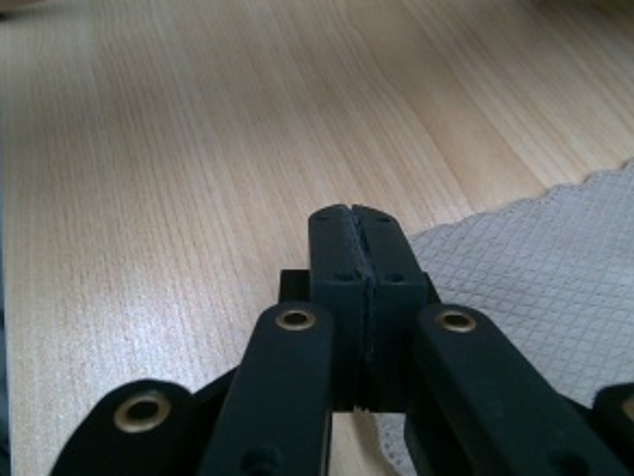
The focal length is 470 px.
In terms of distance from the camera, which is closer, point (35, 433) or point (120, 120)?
point (35, 433)

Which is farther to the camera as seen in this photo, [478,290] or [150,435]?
[478,290]

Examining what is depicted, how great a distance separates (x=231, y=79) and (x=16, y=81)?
2.99 inches

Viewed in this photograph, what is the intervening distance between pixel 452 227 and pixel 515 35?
8.6 centimetres

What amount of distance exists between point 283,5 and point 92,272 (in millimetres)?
121

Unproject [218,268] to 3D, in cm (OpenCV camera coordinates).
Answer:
(-2.7, 0.8, 12.7)

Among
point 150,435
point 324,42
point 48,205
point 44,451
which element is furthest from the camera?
point 324,42

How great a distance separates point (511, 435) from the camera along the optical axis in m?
0.050

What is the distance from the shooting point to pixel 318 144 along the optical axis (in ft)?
0.479

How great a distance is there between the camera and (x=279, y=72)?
161 mm

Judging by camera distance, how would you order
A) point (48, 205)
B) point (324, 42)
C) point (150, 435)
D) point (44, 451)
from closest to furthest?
1. point (150, 435)
2. point (44, 451)
3. point (48, 205)
4. point (324, 42)

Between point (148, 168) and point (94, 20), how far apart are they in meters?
0.078

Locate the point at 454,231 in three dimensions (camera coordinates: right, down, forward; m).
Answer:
(0.038, -0.002, 0.131)

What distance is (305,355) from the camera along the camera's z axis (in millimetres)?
64

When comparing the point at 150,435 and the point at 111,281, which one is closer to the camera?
the point at 150,435

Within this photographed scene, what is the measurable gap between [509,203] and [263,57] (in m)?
0.096

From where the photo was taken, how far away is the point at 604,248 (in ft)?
0.419

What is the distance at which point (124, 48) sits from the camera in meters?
0.169

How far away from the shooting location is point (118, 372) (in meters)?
0.114

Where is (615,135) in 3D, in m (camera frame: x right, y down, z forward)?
(0.093, -0.032, 0.146)

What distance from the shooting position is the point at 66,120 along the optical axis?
15.3 cm

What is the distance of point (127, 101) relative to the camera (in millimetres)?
156

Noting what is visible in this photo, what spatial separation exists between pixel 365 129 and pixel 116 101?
0.276ft
